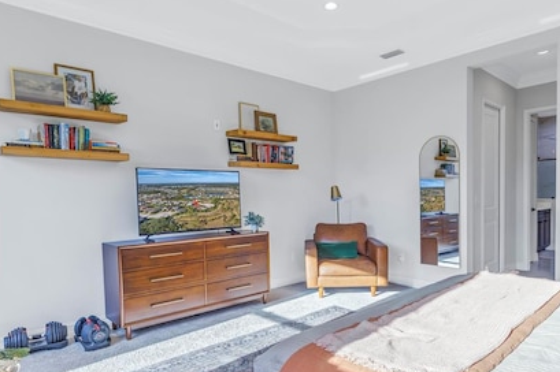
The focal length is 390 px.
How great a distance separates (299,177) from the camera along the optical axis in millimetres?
5189

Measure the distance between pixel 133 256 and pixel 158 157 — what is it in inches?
44.3

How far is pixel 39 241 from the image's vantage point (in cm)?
338

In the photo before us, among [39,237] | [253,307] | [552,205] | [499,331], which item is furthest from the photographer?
[552,205]

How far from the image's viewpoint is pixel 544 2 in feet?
10.9

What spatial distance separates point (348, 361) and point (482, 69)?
4.33 meters

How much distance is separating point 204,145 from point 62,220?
1556mm

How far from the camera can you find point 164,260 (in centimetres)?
350

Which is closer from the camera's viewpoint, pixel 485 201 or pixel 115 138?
pixel 115 138

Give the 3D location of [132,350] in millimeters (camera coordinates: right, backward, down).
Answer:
(-1129, -3024, 1281)

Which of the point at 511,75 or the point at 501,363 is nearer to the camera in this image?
the point at 501,363

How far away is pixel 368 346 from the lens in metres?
1.38

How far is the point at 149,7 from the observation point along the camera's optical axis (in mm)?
3608

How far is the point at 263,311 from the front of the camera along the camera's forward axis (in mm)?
3865

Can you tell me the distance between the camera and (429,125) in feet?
15.0

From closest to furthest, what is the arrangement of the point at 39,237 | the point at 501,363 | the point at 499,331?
1. the point at 501,363
2. the point at 499,331
3. the point at 39,237

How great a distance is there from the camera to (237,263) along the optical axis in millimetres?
3979

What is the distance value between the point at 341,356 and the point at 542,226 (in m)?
6.58

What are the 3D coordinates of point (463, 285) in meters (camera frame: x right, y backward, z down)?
(1.08, -2.17, 0.59)

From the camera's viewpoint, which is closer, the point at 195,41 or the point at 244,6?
the point at 244,6

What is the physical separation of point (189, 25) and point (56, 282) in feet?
8.55

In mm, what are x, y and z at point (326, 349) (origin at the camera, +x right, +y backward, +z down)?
(173, -1376, 602)

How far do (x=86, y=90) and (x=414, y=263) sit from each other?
392cm
